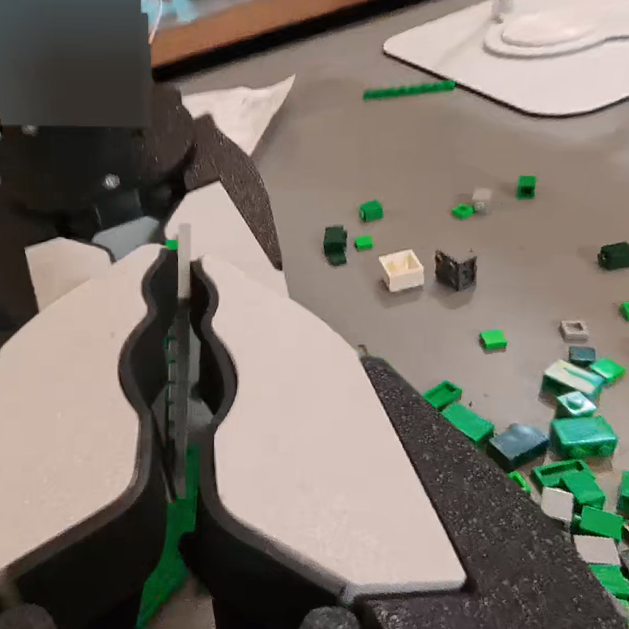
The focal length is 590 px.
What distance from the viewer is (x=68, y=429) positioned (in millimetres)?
75

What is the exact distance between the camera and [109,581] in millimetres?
67

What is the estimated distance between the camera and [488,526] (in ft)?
0.248

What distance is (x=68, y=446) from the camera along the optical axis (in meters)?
0.073

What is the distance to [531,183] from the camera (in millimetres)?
339

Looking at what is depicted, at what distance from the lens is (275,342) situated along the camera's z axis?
0.323ft

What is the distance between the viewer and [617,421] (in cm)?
23.4

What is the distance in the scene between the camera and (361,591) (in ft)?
0.215

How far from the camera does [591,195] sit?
337mm
